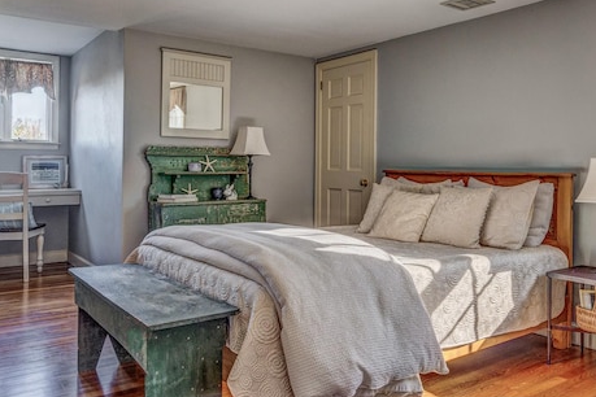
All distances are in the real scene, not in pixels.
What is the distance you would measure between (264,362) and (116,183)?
3.25m

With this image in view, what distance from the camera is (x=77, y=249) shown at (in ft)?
19.8

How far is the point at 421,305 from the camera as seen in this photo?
241cm

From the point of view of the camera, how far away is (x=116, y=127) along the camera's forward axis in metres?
4.80

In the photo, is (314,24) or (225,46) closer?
(314,24)

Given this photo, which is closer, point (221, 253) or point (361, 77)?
point (221, 253)

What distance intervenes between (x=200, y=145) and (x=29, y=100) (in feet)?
8.47

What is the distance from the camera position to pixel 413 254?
119 inches

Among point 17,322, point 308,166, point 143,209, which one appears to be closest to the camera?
point 17,322

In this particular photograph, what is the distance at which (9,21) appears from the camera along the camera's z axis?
4.90m

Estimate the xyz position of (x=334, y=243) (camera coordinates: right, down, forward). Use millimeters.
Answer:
(183, 224, 2673)

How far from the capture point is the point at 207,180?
5.10m

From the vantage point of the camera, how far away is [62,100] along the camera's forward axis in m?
6.41

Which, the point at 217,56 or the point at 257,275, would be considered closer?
the point at 257,275

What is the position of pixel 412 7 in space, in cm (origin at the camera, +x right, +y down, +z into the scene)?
(83, -139, 386)

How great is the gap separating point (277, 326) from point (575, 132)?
2520mm

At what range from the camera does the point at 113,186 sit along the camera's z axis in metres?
4.87

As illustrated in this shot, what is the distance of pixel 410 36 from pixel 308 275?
3146mm

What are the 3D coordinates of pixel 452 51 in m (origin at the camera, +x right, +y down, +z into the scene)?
(1.25, -1.19, 4.29)

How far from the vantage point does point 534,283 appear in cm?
312

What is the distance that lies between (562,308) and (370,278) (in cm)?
172

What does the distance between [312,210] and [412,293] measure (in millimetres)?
3452

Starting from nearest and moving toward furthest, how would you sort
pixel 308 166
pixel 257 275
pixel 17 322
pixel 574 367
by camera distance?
pixel 257 275 → pixel 574 367 → pixel 17 322 → pixel 308 166
